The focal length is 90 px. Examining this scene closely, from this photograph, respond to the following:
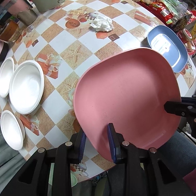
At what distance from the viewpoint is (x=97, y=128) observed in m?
0.129

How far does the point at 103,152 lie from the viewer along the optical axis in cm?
11.5

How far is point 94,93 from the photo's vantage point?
129 millimetres

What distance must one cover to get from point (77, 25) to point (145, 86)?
262 millimetres

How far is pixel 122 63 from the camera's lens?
4.88 inches

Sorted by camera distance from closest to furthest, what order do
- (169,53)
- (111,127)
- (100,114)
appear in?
(111,127) < (100,114) < (169,53)

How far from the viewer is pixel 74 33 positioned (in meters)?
0.218

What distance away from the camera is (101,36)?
0.217 m

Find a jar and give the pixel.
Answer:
(9, 31)

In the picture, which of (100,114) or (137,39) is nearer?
(100,114)

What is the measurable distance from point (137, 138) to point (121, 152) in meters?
0.088

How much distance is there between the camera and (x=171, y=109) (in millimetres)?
116

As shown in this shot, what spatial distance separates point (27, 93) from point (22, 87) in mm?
31

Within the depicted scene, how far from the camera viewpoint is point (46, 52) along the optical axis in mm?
220

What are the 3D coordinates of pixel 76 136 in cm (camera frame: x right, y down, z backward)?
(-2.4, 4.3, -9.5)

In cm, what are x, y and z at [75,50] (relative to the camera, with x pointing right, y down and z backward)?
(-5.8, -12.7, -21.9)

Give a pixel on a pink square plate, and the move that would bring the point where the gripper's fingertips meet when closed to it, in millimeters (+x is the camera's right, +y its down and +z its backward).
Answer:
(128, 96), offset (48, -44, -13)

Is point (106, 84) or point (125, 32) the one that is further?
point (125, 32)
